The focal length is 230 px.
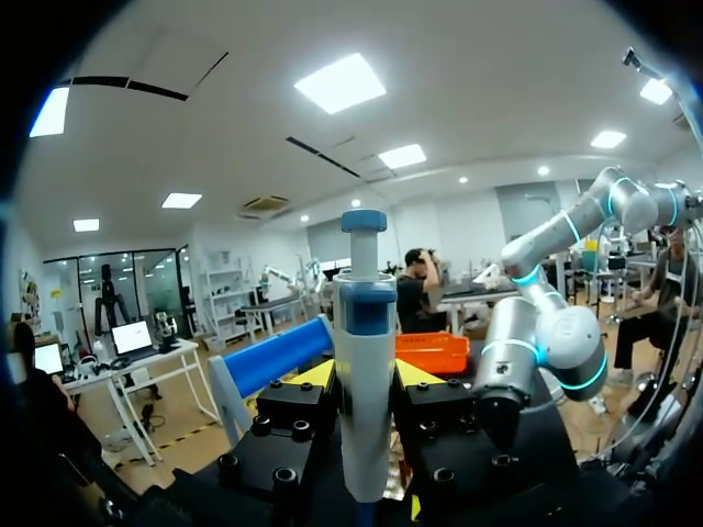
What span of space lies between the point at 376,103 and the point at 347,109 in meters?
0.28

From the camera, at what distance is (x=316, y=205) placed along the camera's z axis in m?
4.62

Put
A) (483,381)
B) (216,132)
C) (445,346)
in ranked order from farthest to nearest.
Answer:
(216,132)
(445,346)
(483,381)

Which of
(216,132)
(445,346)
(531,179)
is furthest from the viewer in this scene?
(531,179)

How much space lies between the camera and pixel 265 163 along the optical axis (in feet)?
8.46

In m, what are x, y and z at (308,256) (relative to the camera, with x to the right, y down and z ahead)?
(-1.608, -0.543, 6.712)

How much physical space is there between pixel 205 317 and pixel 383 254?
4.42 metres

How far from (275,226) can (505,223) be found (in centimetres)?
573.4

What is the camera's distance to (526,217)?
14.443 feet

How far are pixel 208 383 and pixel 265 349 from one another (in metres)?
2.81

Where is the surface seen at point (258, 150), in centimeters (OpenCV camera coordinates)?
(-121.1, -144.2, 224.0)

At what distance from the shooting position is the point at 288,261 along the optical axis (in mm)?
6085

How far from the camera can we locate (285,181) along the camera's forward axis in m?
3.32

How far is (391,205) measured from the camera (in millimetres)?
5627

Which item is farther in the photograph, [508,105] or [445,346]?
[508,105]

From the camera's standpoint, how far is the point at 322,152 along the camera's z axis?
2.65 metres

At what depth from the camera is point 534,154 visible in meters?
2.81

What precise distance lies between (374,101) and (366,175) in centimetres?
193.0

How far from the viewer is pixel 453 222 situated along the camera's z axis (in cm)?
511.5

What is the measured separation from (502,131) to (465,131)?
56.4 centimetres

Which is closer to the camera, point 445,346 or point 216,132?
point 445,346

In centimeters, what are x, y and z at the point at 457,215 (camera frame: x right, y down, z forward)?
(222.2, -139.2, 505.6)

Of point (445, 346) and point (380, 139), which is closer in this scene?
point (445, 346)
